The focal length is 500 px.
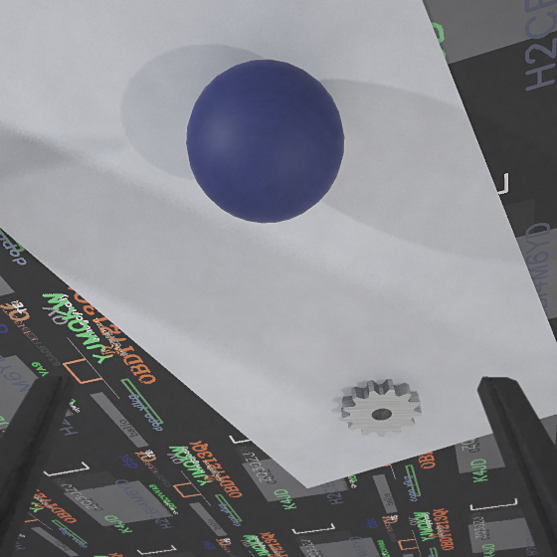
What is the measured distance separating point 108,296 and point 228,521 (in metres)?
0.308

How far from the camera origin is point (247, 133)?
0.175 meters

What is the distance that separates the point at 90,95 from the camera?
0.226 m

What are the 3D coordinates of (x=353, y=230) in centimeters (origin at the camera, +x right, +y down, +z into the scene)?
(4.1, -2.6, 27.2)

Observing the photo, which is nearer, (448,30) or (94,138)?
(448,30)

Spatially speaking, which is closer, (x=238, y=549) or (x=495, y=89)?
(x=495, y=89)

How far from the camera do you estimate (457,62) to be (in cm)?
21.7

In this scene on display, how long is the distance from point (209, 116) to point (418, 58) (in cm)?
9.9

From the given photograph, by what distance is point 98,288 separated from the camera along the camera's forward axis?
0.300m

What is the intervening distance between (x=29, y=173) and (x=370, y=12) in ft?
0.585

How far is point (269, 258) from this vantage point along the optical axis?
28.5cm

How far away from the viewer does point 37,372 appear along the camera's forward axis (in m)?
0.352

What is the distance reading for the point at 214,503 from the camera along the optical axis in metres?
0.476

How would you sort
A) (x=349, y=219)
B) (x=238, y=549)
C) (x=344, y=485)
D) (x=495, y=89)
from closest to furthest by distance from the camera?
(x=495, y=89), (x=349, y=219), (x=344, y=485), (x=238, y=549)

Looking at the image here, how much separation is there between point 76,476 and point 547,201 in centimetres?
42.9

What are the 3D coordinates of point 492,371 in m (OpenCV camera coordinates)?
(0.149, 0.065, 0.347)

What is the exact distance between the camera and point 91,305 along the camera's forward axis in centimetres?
31.1
